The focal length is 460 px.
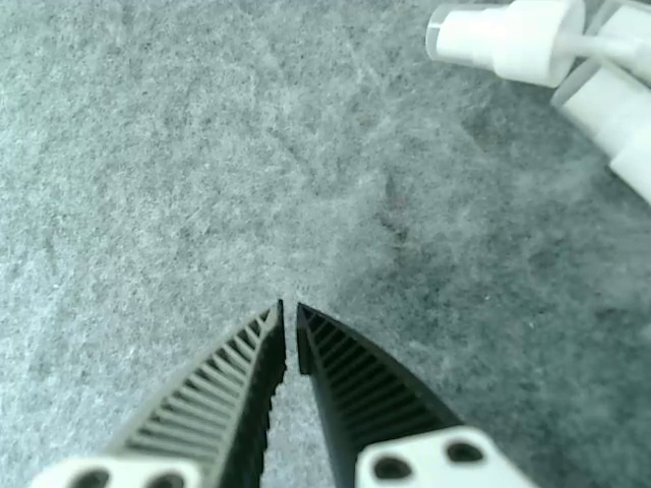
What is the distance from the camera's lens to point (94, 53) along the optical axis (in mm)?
197

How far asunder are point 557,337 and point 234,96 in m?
0.139

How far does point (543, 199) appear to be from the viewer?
14.4cm

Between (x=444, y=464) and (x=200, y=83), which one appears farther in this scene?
(x=200, y=83)

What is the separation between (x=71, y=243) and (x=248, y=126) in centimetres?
8.7

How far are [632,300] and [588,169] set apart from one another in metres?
0.041

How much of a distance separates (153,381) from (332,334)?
92 millimetres

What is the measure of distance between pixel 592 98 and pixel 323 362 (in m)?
0.107

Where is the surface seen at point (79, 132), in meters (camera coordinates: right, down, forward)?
(-0.099, -0.046, 0.194)

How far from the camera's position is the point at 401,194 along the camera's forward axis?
0.155m

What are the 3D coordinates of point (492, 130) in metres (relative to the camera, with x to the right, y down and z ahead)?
(0.057, -0.036, 0.150)

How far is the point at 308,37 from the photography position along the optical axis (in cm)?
16.9

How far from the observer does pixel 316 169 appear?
0.540ft

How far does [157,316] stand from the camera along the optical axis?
176mm

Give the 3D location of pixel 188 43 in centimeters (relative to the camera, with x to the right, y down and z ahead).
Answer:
(-5.1, -7.9, 18.4)

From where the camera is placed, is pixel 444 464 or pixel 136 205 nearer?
pixel 444 464

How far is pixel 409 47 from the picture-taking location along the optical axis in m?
0.159

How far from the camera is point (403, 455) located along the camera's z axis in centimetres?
7.2

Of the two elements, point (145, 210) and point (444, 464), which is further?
point (145, 210)

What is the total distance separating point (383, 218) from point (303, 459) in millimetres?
86

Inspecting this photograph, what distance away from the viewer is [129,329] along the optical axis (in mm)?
178
